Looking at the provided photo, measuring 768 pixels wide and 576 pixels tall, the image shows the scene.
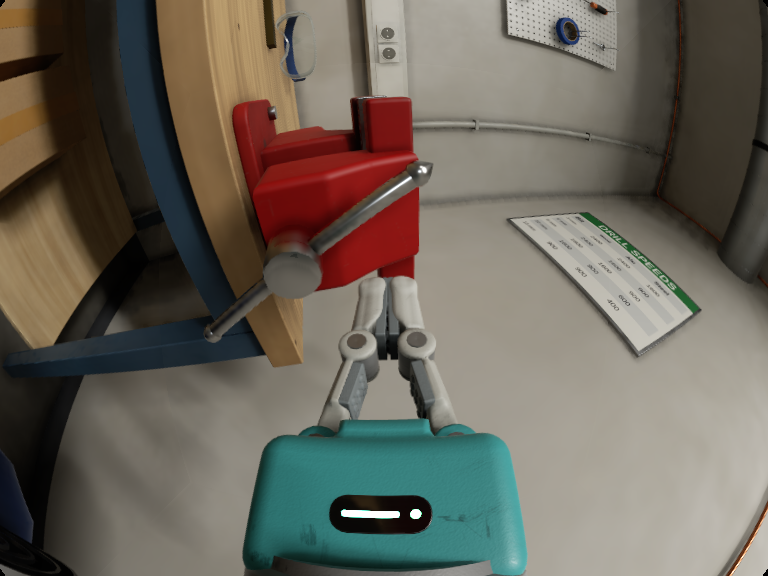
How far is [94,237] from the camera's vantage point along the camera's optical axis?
1.675ft

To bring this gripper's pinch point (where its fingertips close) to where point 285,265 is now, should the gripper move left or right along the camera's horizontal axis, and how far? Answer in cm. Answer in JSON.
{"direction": "left", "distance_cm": 4.7}

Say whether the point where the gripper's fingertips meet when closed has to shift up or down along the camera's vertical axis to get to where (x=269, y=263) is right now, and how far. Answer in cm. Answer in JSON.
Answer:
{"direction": "up", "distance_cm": 1.9}

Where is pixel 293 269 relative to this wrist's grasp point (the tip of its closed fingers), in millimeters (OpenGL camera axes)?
(-44, 16, -8)

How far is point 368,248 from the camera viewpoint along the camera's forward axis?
0.18 m

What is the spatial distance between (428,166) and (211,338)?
0.507ft

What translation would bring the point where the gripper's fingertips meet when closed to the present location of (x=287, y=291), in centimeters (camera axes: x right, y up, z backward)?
(-4.9, 0.6, -1.5)

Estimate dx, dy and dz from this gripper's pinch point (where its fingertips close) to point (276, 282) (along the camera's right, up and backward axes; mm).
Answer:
(-53, 10, -11)

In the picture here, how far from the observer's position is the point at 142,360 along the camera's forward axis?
0.29m

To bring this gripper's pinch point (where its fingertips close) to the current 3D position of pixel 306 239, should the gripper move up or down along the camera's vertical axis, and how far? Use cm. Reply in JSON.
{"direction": "up", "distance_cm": 3.1}

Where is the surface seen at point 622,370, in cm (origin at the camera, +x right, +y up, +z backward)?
(48.4, -16.7, -42.3)

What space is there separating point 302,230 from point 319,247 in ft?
0.06

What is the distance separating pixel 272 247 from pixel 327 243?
27mm

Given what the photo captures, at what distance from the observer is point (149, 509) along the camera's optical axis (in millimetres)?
259

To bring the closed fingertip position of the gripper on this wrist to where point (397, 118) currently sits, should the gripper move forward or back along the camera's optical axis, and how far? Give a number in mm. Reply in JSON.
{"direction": "forward", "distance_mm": 28}

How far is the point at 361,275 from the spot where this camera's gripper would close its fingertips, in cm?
6.9

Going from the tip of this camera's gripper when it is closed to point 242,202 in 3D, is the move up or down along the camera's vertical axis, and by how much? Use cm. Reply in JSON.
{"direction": "up", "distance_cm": 7.5}

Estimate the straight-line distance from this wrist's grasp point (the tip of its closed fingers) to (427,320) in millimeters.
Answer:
472

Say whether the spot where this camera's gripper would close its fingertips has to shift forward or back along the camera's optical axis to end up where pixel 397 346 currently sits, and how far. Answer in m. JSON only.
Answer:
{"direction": "back", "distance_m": 0.019}

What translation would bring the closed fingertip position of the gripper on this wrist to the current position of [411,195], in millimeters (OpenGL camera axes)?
(15, 65, -52)
